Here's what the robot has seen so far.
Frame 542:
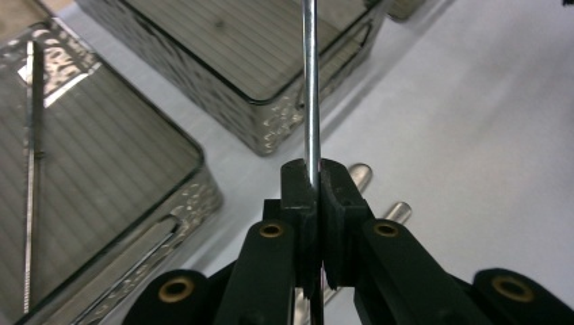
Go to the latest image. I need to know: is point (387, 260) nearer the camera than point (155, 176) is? yes
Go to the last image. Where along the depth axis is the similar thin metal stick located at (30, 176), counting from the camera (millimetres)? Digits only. 219
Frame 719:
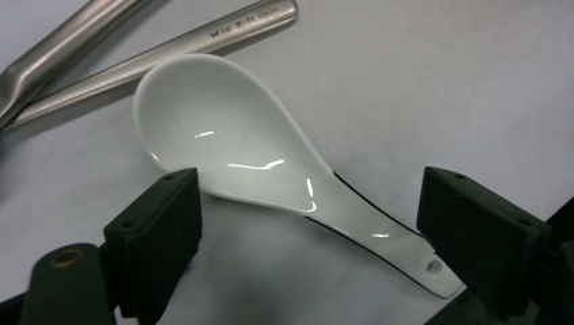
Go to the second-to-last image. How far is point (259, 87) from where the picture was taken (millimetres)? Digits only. 255
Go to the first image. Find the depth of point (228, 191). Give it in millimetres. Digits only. 221
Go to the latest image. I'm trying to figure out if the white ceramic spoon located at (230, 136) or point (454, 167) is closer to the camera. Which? white ceramic spoon located at (230, 136)
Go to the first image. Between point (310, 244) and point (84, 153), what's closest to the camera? point (310, 244)
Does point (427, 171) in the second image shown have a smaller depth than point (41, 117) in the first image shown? yes
